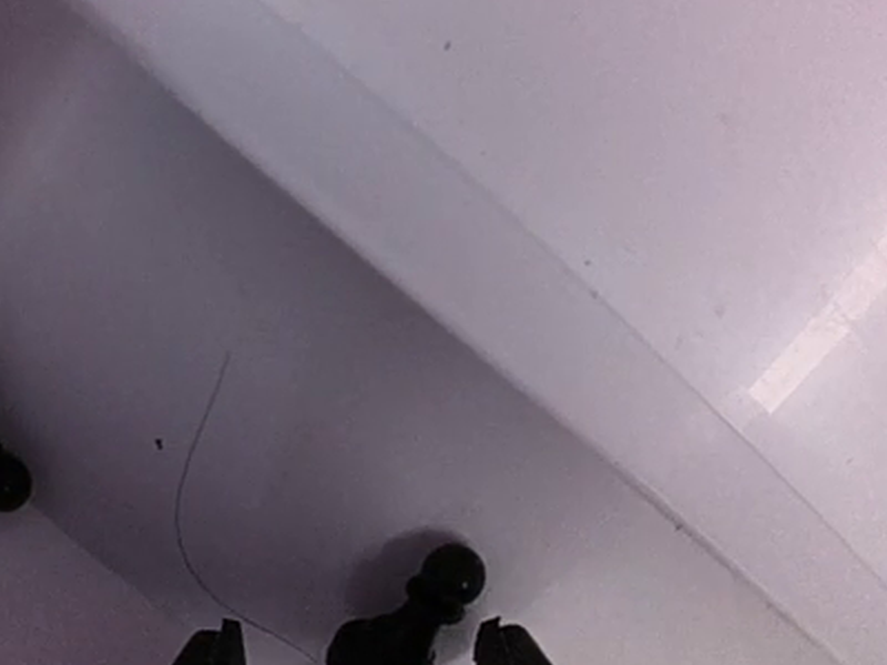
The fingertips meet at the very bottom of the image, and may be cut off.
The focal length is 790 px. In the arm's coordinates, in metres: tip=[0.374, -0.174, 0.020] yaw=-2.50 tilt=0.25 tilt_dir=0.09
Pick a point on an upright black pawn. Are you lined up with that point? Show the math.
Upright black pawn: pixel (404, 630)
Spot straight below the gripper: (368, 628)
Offset right in the image ≈ 0.004 m
Offset up in the image ≈ -0.001 m
Image right, in the arm's axes = (cos(yaw), sin(yaw)) = (cos(-2.50), sin(-2.50)) = (-0.801, -0.598)
Image up, in the arm's axes = (-sin(yaw), cos(yaw)) = (0.598, -0.801)
Move = offset right * image right + offset up * image up = 0.004 * (-0.801, -0.598) + (-0.001) * (0.598, -0.801) = (-0.004, -0.002) m
Target = tip + move = (0.374, -0.174) + (-0.004, -0.002) = (0.370, -0.176) m
Distance to move = sqrt((-0.004)^2 + (-0.002)^2) = 0.004 m
Lined up (within 0.02 m)? 0.004 < 0.02, so yes
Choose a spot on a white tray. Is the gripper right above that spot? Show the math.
White tray: pixel (588, 72)
Spot straight below the gripper: (368, 628)
Offset right in the image ≈ 0.023 m
Offset up in the image ≈ 0.073 m
Image right, in the arm's axes = (cos(yaw), sin(yaw)) = (cos(-2.50), sin(-2.50)) = (-0.801, -0.598)
Image up, in the arm's axes = (-sin(yaw), cos(yaw)) = (0.598, -0.801)
Move = offset right * image right + offset up * image up = 0.023 * (-0.801, -0.598) + 0.073 * (0.598, -0.801) = (0.025, -0.072) m
Target = tip + move = (0.374, -0.174) + (0.025, -0.072) = (0.399, -0.246) m
Distance to move = sqrt(0.025^2 + (-0.072)^2) = 0.076 m
Lined up (within 0.02 m)? 0.076 >= 0.02, so no
